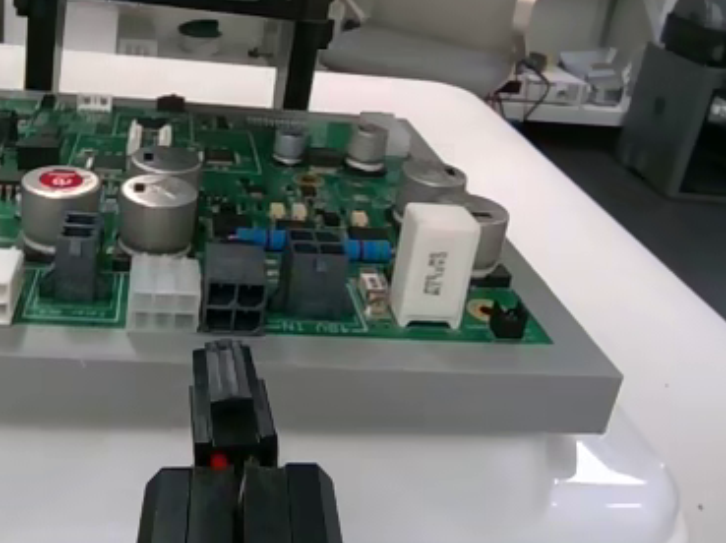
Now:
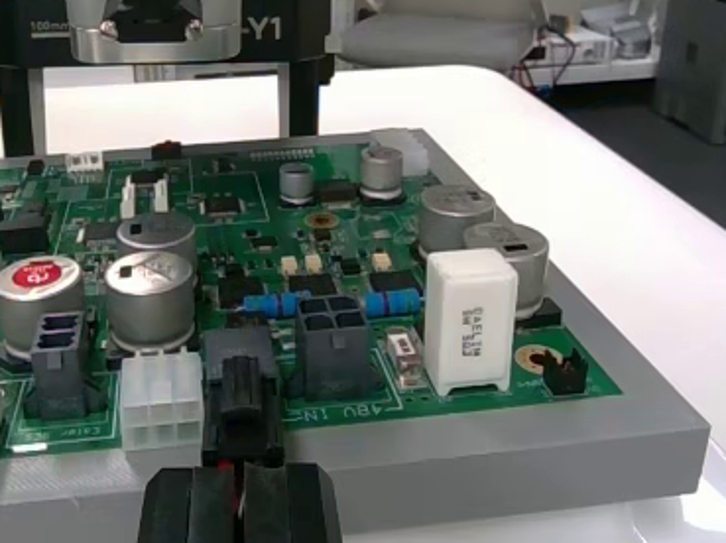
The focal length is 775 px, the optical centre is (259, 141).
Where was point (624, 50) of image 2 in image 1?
[596, 96]
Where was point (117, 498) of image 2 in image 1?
[119, 365]
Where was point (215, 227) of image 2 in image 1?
[212, 172]
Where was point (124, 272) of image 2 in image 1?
[138, 187]
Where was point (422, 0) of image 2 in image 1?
[409, 19]
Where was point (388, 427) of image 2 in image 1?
[353, 344]
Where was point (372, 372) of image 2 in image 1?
[345, 300]
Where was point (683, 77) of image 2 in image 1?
[648, 130]
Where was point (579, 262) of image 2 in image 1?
hidden
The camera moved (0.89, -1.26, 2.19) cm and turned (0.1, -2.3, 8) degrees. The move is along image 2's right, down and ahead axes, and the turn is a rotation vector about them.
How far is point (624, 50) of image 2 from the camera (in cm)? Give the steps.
In image 1: (596, 96)
Lens distortion: small
Without the rotation = (596, 96) rotated by (-0.1, 2.3, -8) degrees = (624, 47)
Shift in y = 47 - 50 = -3 px, too small to triangulate
Estimated depth ≈ 286.3 cm
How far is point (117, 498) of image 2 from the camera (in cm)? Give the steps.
In image 1: (119, 365)
Lens distortion: small
Without the rotation = (119, 365) rotated by (-0.1, 2.3, -8) degrees = (183, 380)
Shift in y = 380 - 498 = -118 px
Pixels from centre = 380 - 141 = 239 px
Depth = (focal length × move down - pixels from centre × move ahead) / shift = (775 × (-1.26) - 239 × 2.19) / (-118) = (-976.5 - 523.41) / (-118) = -1499.91 / (-118) = 12.7 cm
